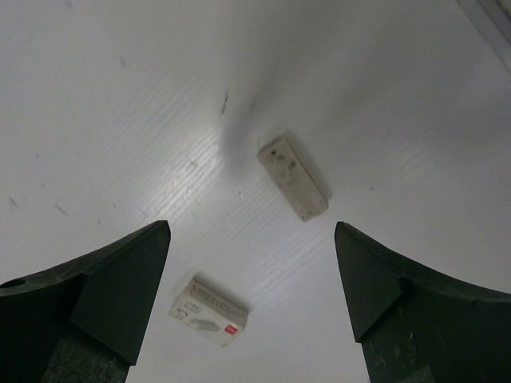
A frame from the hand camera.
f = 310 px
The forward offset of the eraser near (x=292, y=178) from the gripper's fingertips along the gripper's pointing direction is 51 millimeters.
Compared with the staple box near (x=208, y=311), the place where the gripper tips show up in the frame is higher.
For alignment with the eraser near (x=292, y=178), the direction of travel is right.
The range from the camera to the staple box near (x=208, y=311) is 235 millimeters.
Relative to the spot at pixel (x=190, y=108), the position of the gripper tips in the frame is lower.
